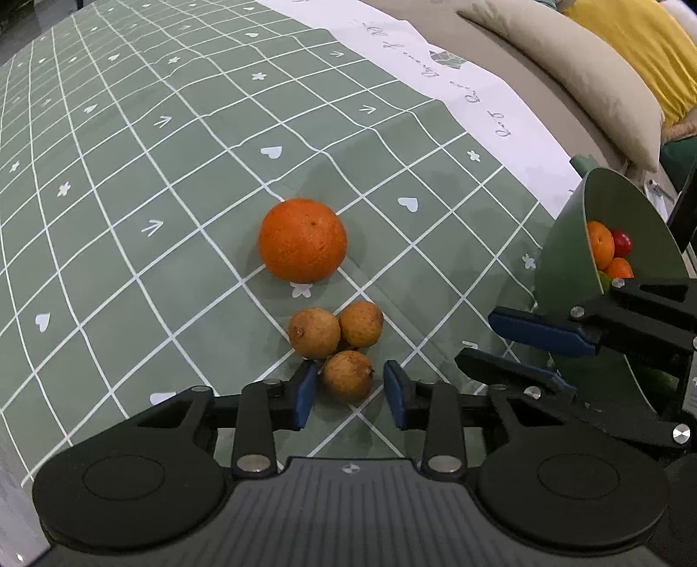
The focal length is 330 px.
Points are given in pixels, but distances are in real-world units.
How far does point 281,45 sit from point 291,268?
0.919 ft

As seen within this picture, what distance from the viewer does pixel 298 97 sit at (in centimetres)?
24.0

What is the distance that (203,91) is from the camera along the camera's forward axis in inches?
8.85

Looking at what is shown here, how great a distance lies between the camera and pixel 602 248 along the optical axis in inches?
8.10

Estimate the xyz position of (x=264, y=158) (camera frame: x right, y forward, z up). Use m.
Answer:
(-0.060, 0.209, 0.093)

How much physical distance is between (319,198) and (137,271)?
124mm

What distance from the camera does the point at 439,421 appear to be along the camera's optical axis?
3.07 inches

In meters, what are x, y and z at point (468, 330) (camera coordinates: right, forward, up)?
(0.074, 0.194, -0.025)

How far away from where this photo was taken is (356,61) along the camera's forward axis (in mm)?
281

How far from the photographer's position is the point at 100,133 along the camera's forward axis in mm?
192

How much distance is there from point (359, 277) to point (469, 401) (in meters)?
0.112

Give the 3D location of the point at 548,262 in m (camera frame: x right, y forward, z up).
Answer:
(0.127, 0.181, 0.018)

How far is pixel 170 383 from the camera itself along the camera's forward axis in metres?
0.148

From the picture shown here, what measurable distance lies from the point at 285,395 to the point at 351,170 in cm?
16.7

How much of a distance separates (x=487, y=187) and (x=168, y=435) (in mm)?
272

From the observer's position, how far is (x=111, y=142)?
19.0 cm

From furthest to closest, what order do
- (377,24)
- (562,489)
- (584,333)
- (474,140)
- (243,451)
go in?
1. (377,24)
2. (474,140)
3. (584,333)
4. (243,451)
5. (562,489)

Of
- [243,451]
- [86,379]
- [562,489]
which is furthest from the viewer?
[86,379]

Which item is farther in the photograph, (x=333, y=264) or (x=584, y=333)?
(x=333, y=264)

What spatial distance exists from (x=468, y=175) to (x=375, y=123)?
8.9 cm

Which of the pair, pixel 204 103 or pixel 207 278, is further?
pixel 204 103

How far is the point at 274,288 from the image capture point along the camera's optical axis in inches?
7.03

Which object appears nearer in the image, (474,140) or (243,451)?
(243,451)
